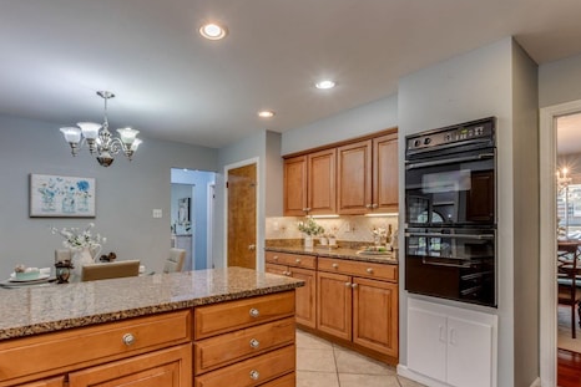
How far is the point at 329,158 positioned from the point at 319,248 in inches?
43.2

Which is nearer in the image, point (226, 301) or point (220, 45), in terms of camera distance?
point (226, 301)

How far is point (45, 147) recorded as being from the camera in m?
4.02

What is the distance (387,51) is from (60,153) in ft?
12.8

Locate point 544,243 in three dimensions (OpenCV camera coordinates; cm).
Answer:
(182, 37, 250)

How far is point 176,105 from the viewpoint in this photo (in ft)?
11.3

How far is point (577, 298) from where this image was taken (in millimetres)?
3711

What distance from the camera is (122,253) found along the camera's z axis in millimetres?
4488

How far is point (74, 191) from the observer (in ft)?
13.7

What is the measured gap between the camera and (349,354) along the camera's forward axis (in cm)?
308

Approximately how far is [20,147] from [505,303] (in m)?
4.94

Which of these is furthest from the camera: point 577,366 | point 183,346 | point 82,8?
point 577,366

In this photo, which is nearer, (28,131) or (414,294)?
(414,294)

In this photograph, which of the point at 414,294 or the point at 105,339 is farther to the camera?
the point at 414,294

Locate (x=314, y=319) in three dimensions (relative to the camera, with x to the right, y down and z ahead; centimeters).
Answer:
(25, 132, 348)

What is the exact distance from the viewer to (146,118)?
3913mm

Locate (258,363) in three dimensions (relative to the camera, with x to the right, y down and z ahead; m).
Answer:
(-0.16, 0.85, 1.63)

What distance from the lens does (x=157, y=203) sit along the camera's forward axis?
483 cm

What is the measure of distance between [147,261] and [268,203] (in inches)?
76.9

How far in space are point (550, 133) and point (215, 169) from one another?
4.18 m

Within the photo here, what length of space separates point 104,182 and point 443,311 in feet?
13.7

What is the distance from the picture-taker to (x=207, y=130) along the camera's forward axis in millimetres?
4401

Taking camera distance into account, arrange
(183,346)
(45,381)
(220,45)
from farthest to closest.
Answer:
(220,45) → (183,346) → (45,381)
